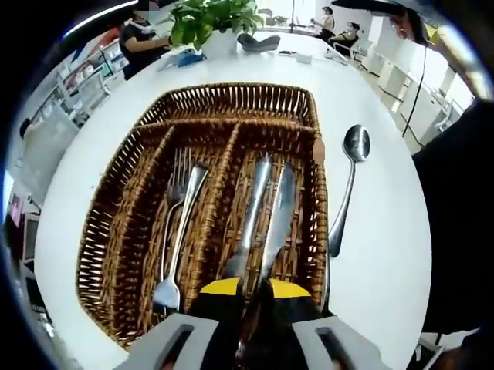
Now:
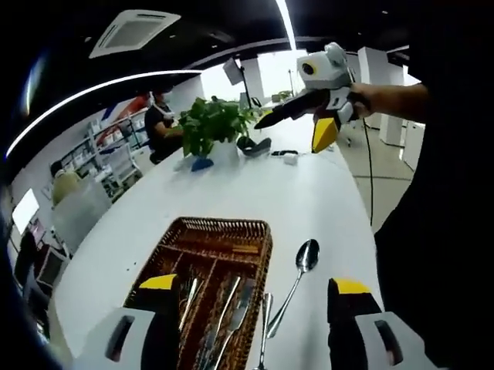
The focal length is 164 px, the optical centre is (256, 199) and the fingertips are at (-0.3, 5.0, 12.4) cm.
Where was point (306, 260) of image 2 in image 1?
[360, 147]
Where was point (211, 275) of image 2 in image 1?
[229, 147]
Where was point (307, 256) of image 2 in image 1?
[362, 141]
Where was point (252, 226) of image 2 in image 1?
[285, 93]
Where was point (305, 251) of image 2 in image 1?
[358, 135]
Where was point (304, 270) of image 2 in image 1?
[360, 158]
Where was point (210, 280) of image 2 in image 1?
[228, 158]
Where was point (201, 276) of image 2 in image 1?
[204, 162]
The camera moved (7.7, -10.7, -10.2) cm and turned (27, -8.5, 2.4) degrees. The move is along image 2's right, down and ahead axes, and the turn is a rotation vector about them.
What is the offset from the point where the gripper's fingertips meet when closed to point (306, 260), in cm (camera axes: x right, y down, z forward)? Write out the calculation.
In image 1: (360, 147)
Lens distortion: too large to triangulate
Depth by eye ≈ 27.8 cm
Right of the camera ≈ 9.3 cm
Down from the camera ≈ 11.4 cm
From the fingertips = (right, down, depth) − fingertips = (9.3, 11.4, 27.8) − (-0.3, 5.0, 12.4) = (9.6, 6.4, 15.4) cm
Between the fingers? no
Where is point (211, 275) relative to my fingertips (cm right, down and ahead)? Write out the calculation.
In image 1: (229, 147)
Lens distortion: too large to triangulate
Depth by eye ≈ 25.1 cm
Right of the camera ≈ -7.7 cm
Down from the camera ≈ 13.1 cm
From the fingertips = (right, down, depth) − fingertips = (-7.7, 13.1, 25.1) − (-0.3, 5.0, 12.4) = (-7.4, 8.1, 12.7) cm
Between the fingers? no
